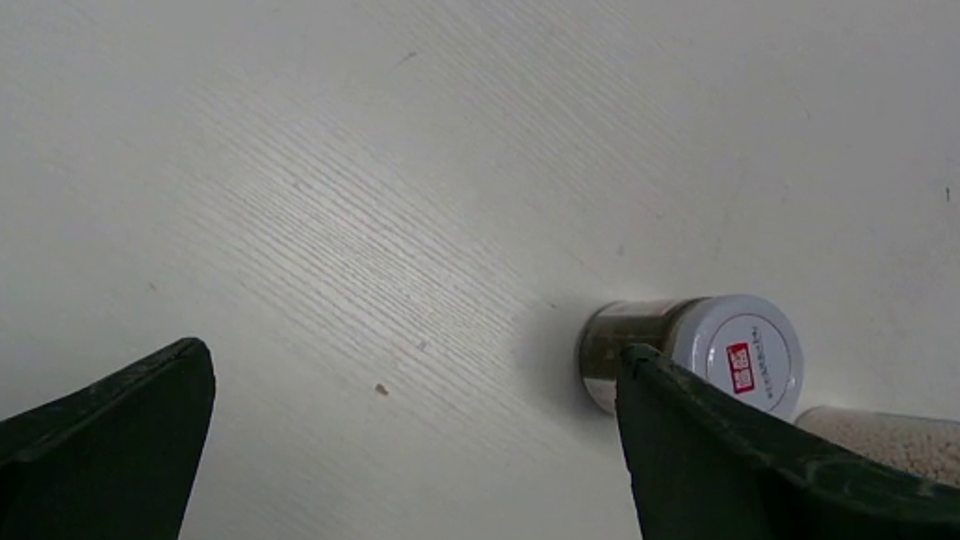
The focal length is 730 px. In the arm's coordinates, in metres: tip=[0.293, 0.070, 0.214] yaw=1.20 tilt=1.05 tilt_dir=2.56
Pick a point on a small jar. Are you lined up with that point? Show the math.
Small jar: at (738, 342)
Where the gripper would land if lowered vertically: (275, 365)
Error right in the picture ≈ 0.178 m
Error up in the picture ≈ 0.010 m
Picture right, in the arm's axes = (cos(yaw), sin(yaw)) = (cos(1.20), sin(1.20)) = (0.362, 0.932)
Picture up, in the arm's axes = (-sin(yaw), cos(yaw)) = (-0.932, 0.362)
Move = error right × picture right + error up × picture up = 0.178 × (0.362, 0.932) + 0.010 × (-0.932, 0.362) = (0.055, 0.170) m
New position = tip + move = (0.293, 0.070) + (0.055, 0.170) = (0.348, 0.240) m
Distance to move = √(0.055² + 0.170²) = 0.179 m
Lined up (within 0.02 m)? 0.179 ≥ 0.02, so no
